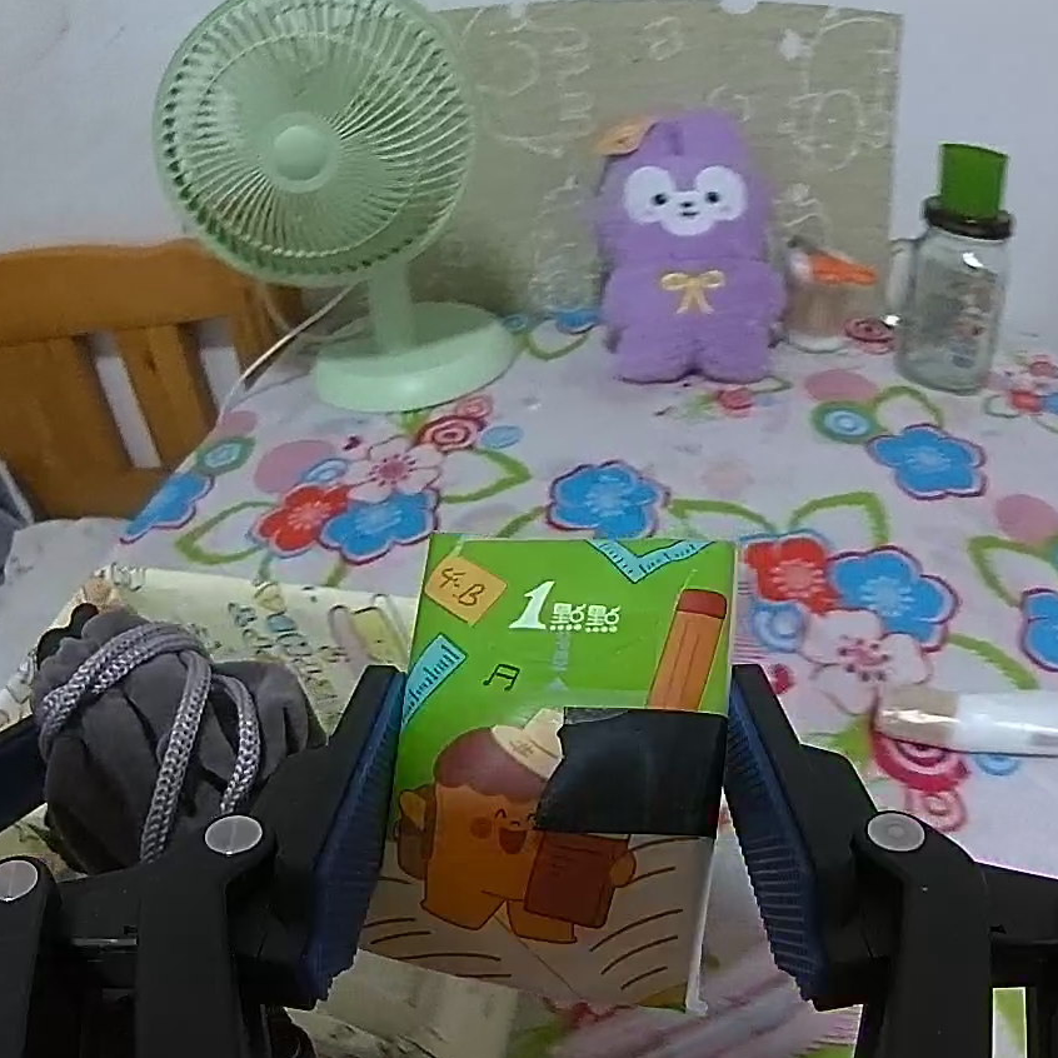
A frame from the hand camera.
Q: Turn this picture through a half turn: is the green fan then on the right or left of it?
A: right
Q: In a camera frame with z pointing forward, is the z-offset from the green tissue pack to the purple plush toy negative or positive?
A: positive
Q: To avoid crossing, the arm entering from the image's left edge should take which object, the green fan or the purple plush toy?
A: the green fan
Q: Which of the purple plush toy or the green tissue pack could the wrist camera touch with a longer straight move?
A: the purple plush toy
